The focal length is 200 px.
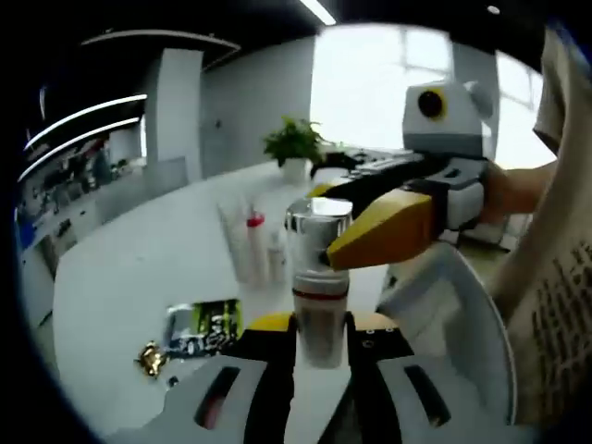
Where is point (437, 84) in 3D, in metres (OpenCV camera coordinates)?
(0.094, -0.110, 0.098)

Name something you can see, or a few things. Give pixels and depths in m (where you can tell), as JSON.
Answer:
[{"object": "red-topped bottle", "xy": [257, 248], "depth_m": 0.355}, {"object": "green packet", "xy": [203, 328], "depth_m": 0.258}, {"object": "white table", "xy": [138, 269]}, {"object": "white tube", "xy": [277, 259], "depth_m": 0.341}]

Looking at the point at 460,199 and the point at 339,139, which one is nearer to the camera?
the point at 460,199

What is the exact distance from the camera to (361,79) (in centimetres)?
180.2

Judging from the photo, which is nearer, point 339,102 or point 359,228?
point 359,228

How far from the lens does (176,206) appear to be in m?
0.73

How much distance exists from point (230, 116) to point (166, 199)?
2.39 m

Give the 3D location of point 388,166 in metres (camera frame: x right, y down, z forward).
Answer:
(0.053, -0.044, 0.130)

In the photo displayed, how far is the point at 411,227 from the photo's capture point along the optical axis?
0.07 m

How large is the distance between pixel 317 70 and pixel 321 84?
21.8 cm

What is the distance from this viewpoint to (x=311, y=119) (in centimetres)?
223.6

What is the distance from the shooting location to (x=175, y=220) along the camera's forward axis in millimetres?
608

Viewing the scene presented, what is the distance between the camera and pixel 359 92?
6.194 feet

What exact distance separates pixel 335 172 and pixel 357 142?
1.72m

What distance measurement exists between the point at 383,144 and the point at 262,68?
2.04 meters

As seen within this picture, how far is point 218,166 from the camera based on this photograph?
2.98 metres

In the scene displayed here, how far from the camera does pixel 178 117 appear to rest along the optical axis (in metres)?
1.85

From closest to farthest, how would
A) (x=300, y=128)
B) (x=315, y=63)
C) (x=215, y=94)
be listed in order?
(x=300, y=128)
(x=315, y=63)
(x=215, y=94)
